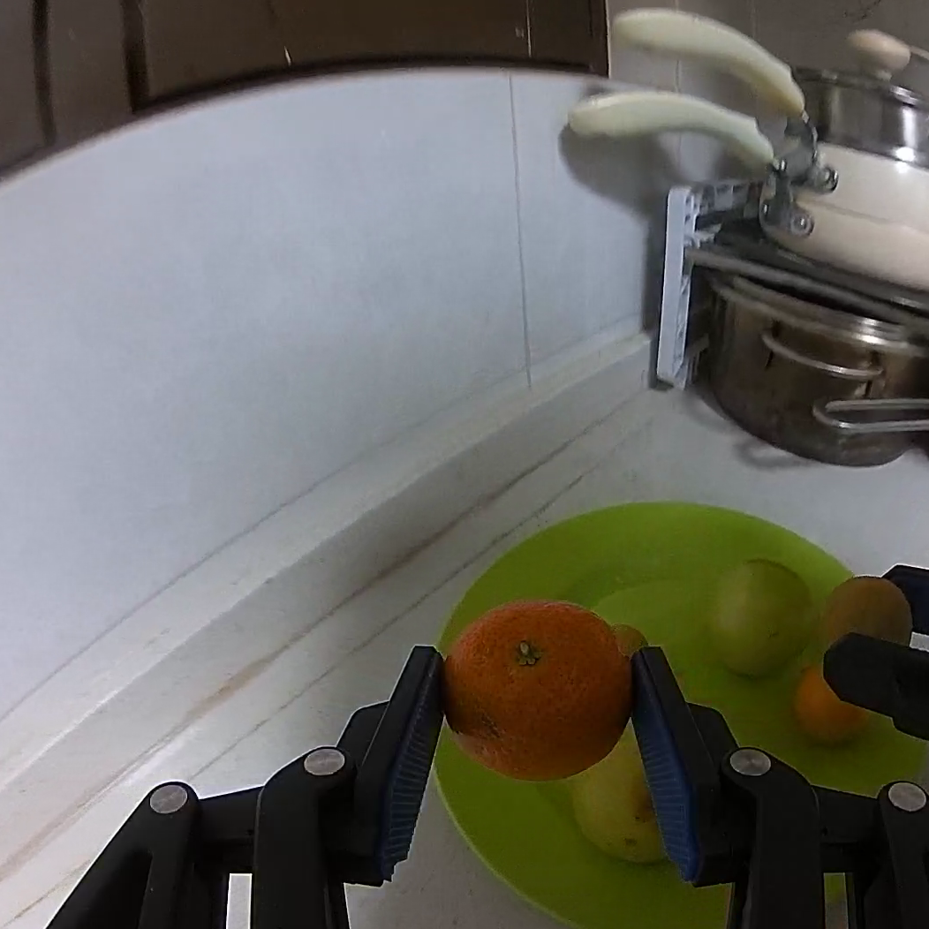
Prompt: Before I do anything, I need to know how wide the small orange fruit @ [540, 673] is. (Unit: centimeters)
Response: 3.8 centimeters

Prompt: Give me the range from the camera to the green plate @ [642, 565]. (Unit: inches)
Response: 10.7 inches

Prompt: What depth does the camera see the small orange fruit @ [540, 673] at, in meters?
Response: 0.099 meters

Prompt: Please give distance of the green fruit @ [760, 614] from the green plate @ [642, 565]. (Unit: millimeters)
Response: 80 millimeters

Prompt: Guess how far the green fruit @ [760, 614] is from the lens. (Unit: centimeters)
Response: 20.3 centimeters

